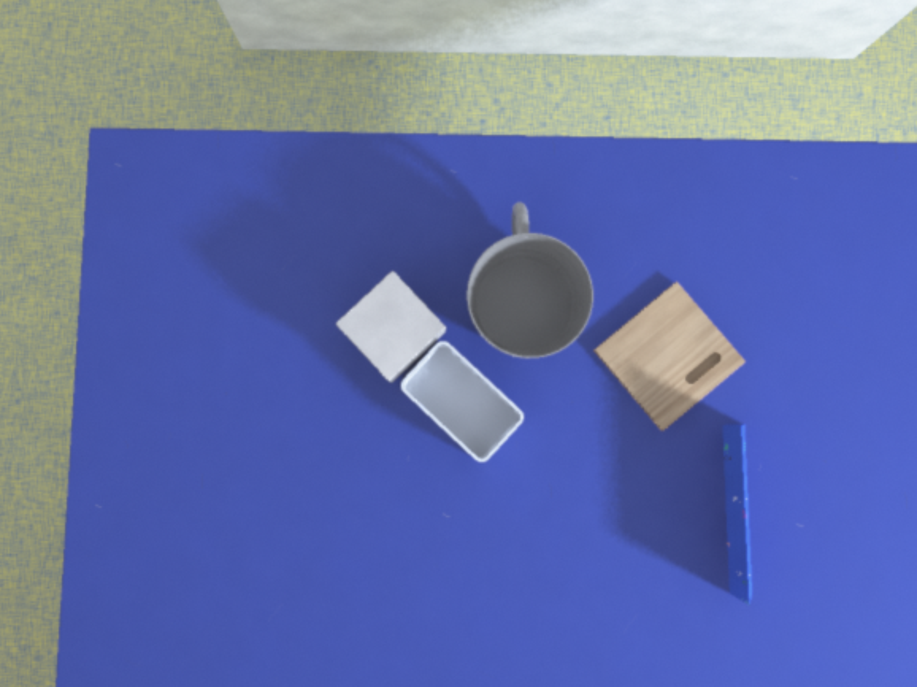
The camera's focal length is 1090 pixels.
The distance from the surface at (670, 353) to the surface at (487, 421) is 16.1 centimeters.
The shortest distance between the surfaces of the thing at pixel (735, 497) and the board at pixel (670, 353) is 2.8 centimeters.
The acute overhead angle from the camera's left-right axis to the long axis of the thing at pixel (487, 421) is 43 degrees.
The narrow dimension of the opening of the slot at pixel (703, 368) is 0.9 centimeters.
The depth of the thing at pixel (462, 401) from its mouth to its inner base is 4.1 centimeters.
